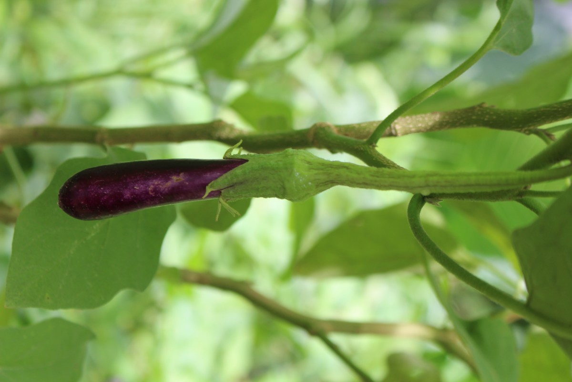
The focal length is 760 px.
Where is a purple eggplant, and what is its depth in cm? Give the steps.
Pixel: (139, 185)
Edge pixels: (59, 200), (246, 161)
Size in pixels = √((246 − 59)² + (200 − 161)²) = 191 px
True size ≈ 7.8 cm
Distance from the camera = focal length × true size / size in pixels = 760 × 7.8 / 191 = 31.0 cm
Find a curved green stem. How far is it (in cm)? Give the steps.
Pixel: (435, 85)
Edge pixels: (365, 143), (503, 21)
Size in pixels = √((503 − 365)² + (143 − 21)²) = 184 px
True size ≈ 8.3 cm
Distance from the camera = focal length × true size / size in pixels = 760 × 8.3 / 184 = 34.3 cm
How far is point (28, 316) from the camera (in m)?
0.551
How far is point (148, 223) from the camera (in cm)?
39.5
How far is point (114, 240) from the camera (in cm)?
38.7
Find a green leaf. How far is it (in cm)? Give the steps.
Pixel: (82, 248)
Edge pixels: (7, 279), (173, 210)
Size in pixels = √((173 − 7)² + (279 − 210)²) = 180 px
True size ≈ 8.9 cm
Distance from the camera = focal length × true size / size in pixels = 760 × 8.9 / 180 = 37.6 cm
